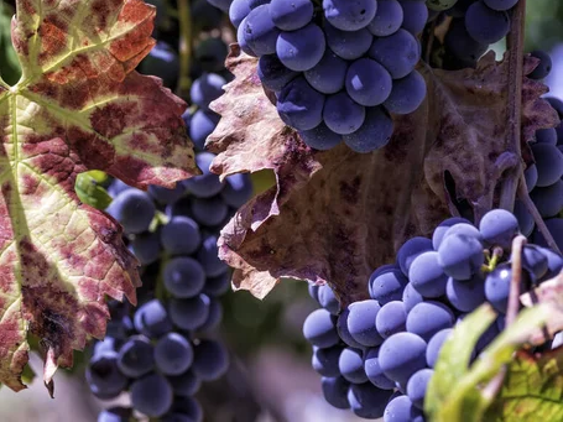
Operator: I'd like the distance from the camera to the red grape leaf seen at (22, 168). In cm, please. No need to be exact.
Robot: about 40 cm
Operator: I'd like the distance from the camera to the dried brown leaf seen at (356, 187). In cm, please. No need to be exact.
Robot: about 40 cm
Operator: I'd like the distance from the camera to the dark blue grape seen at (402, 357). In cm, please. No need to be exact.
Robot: about 34 cm
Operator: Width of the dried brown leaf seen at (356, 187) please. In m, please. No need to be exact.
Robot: about 0.10 m
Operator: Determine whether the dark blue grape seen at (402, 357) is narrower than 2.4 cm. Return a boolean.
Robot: true
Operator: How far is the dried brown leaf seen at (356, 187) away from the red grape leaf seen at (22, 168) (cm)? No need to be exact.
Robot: about 10 cm
